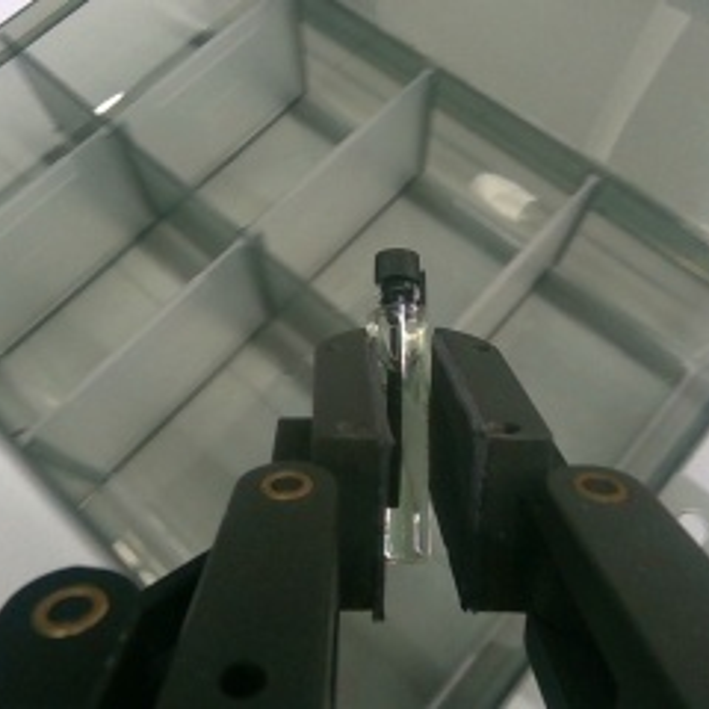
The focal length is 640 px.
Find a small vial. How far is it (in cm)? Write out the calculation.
Location: (397, 329)
Edges: (392, 249), (416, 558)
Size in the image = √((416 - 392)² + (558 - 249)²) = 310 px
True size ≈ 4.7 cm
Depth = focal length × true size / size in the image = 640 × 4.7 / 310 = 9.7 cm
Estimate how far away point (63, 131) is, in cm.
19.8
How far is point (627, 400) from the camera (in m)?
0.167
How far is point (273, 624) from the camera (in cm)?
5.1
